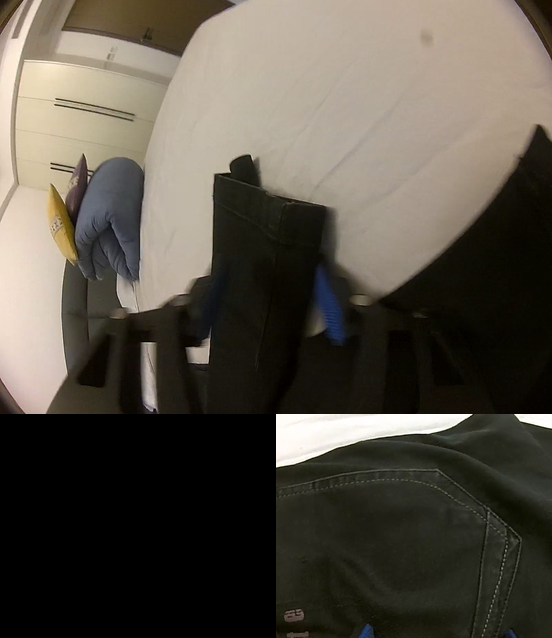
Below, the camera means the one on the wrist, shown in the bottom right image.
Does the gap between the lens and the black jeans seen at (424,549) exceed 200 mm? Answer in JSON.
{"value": false}

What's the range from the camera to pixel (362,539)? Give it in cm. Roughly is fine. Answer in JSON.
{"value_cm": 13}

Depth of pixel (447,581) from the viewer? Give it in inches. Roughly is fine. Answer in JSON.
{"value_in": 5}

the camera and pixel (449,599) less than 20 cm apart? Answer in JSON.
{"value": true}

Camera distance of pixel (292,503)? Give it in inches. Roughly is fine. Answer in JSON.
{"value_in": 5}

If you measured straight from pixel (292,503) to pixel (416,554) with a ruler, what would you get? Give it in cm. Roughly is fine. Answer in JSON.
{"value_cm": 8}

